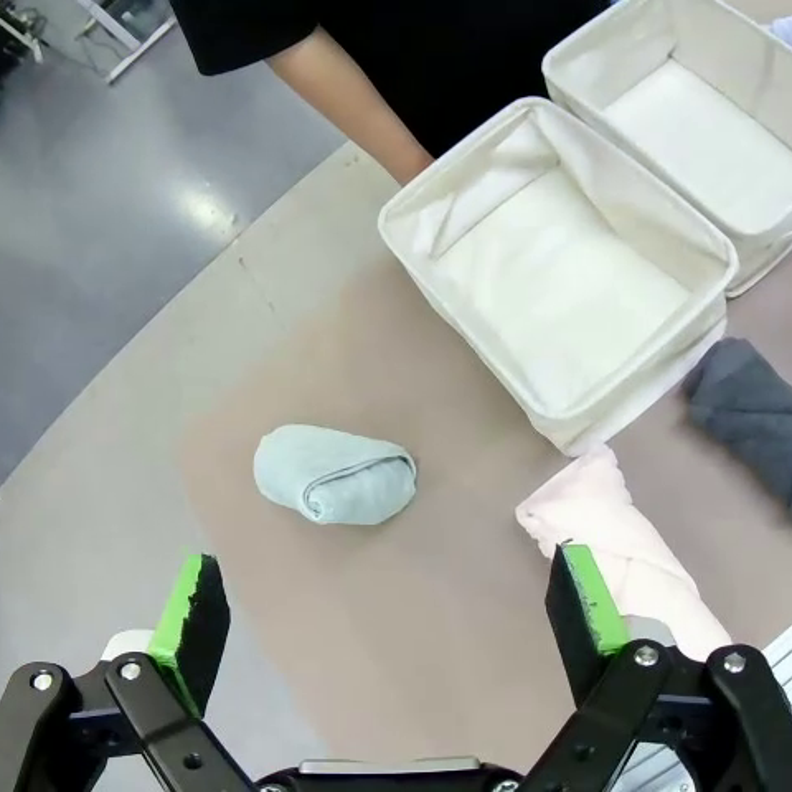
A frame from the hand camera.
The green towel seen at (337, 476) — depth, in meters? It's 0.529 m away.
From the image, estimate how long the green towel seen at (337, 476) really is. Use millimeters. It's about 180 mm long.
